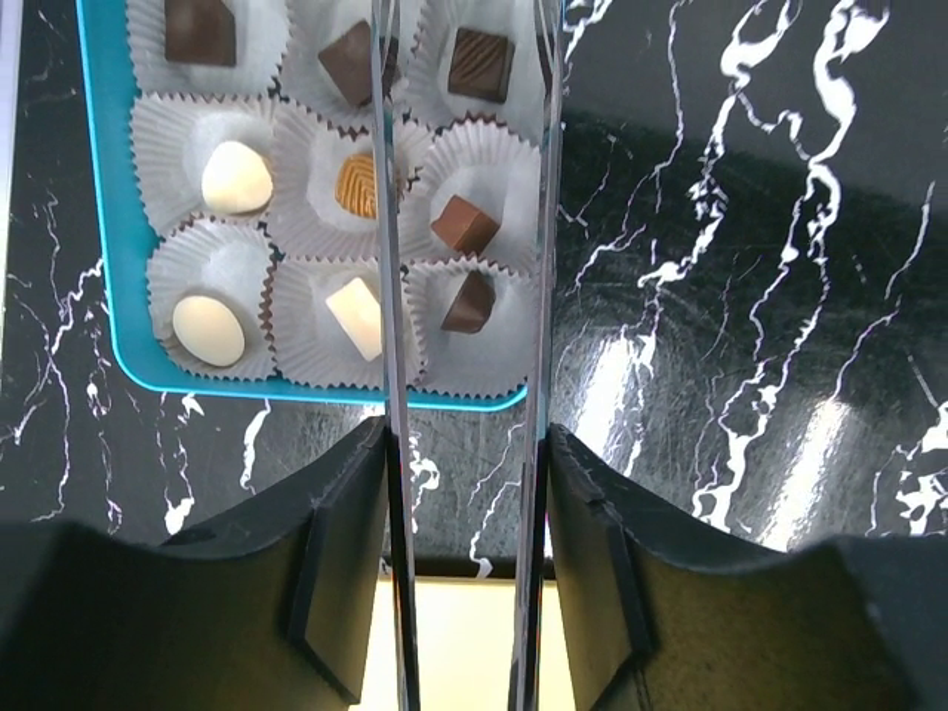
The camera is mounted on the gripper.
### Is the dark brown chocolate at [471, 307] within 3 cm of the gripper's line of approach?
No.

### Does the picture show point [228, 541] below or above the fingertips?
Below.

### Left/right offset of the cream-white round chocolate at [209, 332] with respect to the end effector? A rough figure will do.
13 cm left.

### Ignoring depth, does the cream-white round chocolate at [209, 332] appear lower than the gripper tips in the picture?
No.

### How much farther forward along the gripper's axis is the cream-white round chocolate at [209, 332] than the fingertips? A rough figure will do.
11 cm.

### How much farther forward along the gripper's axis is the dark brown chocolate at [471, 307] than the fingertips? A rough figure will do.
10 cm.

